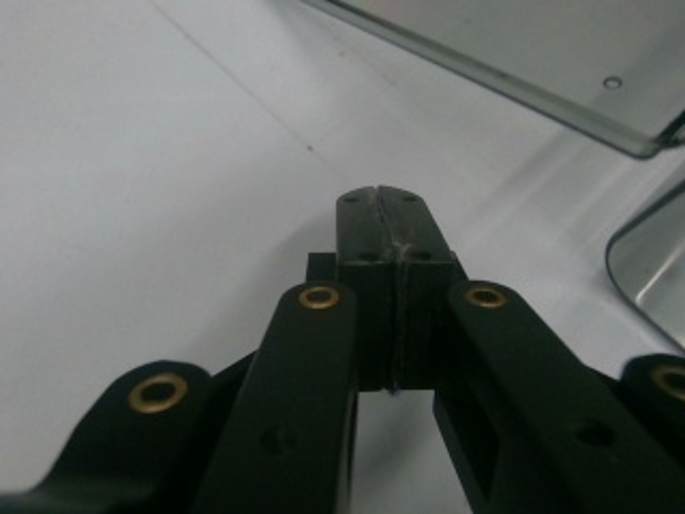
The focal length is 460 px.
Input: Which is closer: the surface at (206, 390), the surface at (427, 311)?
Output: The surface at (206, 390)
Input: Would you say the surface at (341, 367) lies more than 30 mm from where the camera is? Return a boolean.
Output: True
Input: Give me the depth of the surface at (298, 326).
Output: Around 73 mm
Input: Say the depth of the surface at (148, 386).
Output: Around 63 mm
